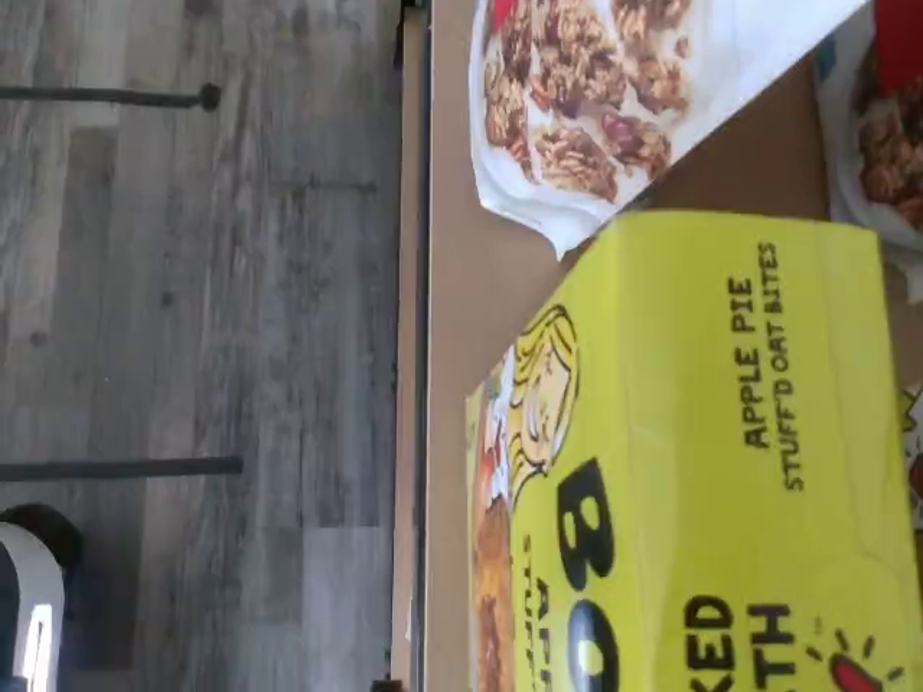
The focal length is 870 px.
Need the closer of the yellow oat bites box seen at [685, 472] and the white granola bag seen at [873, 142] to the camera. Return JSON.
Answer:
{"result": "yellow oat bites box"}
